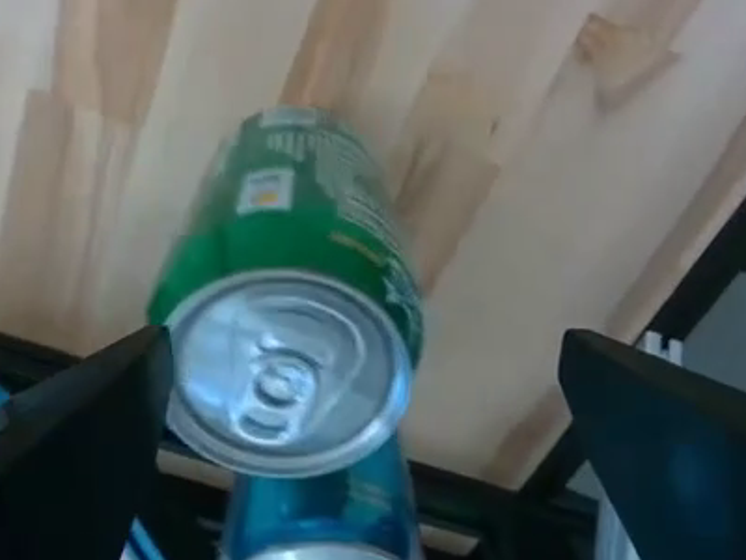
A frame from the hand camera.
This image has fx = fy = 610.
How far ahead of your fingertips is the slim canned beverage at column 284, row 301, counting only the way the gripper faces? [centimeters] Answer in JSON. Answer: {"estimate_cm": 0.8}
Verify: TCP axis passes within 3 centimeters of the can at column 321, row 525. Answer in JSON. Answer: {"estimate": false}
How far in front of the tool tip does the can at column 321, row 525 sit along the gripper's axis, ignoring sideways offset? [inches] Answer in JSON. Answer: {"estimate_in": 0.5}
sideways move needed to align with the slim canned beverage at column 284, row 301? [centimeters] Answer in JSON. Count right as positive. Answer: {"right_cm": -1.6}
